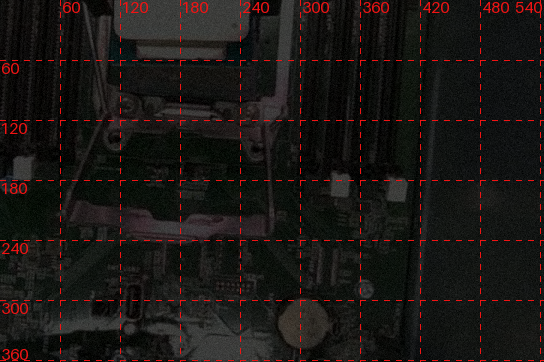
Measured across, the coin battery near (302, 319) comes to 21 mm.
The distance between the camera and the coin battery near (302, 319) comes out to 187 mm.
